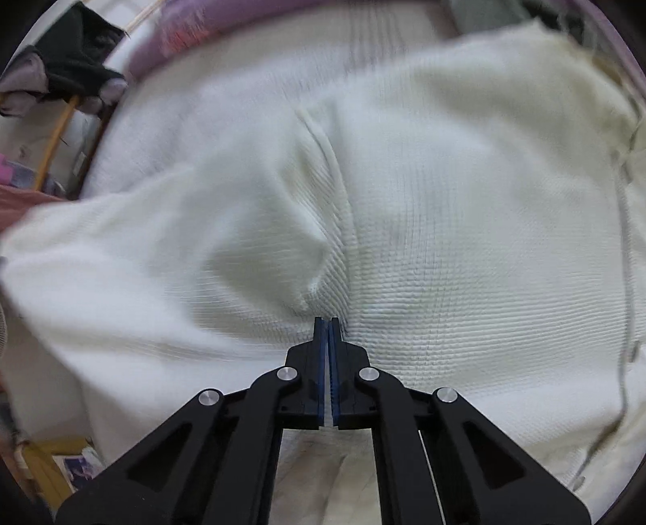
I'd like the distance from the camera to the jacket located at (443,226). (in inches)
roughly 4.7 inches

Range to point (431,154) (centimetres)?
roughly 12.8 centimetres

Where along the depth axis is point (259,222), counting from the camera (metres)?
roughly 0.138 metres

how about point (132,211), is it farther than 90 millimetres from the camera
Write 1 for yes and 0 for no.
1

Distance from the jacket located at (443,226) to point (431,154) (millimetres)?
roughly 47 millimetres

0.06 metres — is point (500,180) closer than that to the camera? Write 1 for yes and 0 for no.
0

